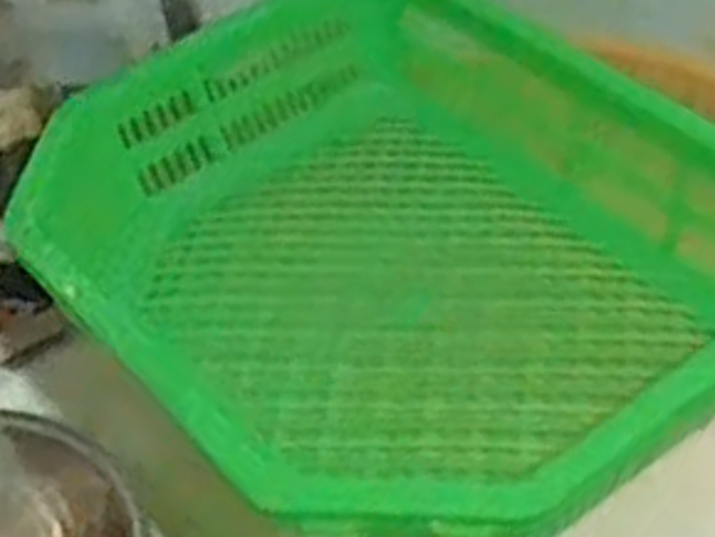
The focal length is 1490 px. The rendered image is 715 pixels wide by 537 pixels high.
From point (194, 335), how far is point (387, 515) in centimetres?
19.5

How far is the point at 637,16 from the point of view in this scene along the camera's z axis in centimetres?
90.4

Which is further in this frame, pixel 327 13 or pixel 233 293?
pixel 327 13

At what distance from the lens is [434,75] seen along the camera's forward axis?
2.729 feet

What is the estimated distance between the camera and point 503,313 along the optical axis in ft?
2.41

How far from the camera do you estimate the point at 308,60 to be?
84.8 cm

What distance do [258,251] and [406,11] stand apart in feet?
0.56

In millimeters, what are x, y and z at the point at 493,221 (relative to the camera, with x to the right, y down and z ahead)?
(72, -25, 787)

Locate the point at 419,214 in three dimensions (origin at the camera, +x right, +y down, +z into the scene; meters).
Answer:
(0.033, -0.029, 0.796)

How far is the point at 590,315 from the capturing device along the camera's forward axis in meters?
0.73

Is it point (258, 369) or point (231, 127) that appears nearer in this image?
point (258, 369)

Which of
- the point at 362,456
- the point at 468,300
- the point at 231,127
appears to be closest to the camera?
the point at 362,456

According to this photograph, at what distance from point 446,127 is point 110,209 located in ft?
0.62

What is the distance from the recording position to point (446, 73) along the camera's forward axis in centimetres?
82.4

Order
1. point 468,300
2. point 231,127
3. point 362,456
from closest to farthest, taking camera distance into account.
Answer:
point 362,456 → point 468,300 → point 231,127

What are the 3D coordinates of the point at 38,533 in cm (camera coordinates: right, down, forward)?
(-15.8, 13.1, 74.5)

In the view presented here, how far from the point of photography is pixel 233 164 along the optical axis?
0.83m

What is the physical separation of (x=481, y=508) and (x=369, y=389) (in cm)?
15.4

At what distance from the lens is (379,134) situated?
839 mm

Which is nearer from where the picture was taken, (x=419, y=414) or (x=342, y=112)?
(x=419, y=414)

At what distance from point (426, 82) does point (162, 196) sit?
0.16 meters

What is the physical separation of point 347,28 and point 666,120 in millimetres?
212

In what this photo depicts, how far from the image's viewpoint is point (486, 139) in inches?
31.88
